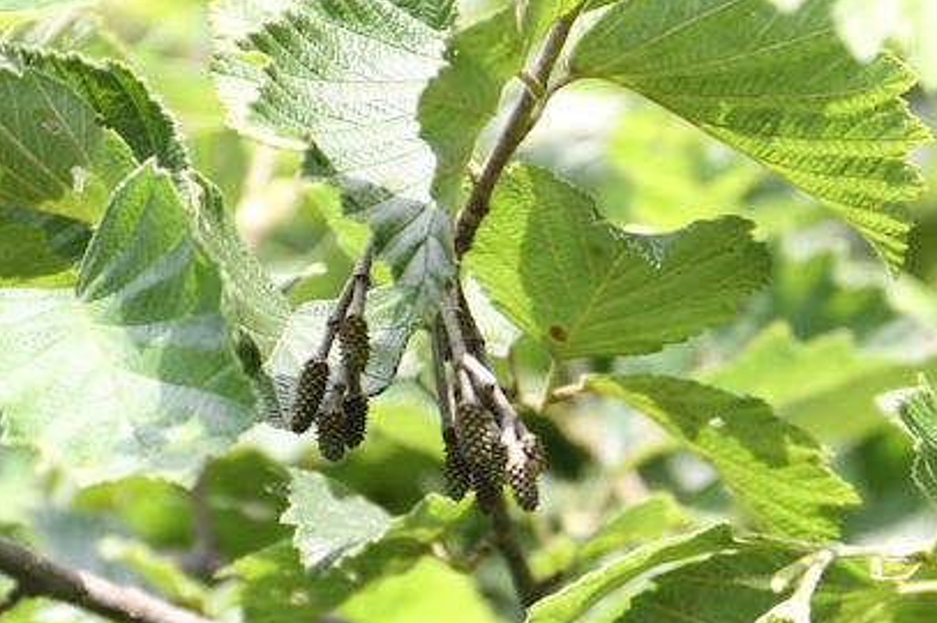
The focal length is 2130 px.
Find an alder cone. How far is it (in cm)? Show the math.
Location: (310, 393)
Opposite edges: (298, 432), (319, 358)
Span in the image = √((319 − 298)² + (432 − 358)²) = 77 px
Physical span ≈ 1.7 cm
Distance from the camera = focal length × physical span ÷ span in the image = 2130 × 1.7 ÷ 77 = 47.0 cm
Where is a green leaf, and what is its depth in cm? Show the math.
Location: (769, 91)
Opposite edges: (617, 3), (921, 188)
Span in the image = √((921 − 617)² + (188 − 3)²) = 356 px
Physical span ≈ 8.1 cm
Distance from the camera = focal length × physical span ÷ span in the image = 2130 × 8.1 ÷ 356 = 48.5 cm
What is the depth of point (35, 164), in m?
0.51
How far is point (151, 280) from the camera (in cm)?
45.6
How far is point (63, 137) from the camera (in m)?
0.51
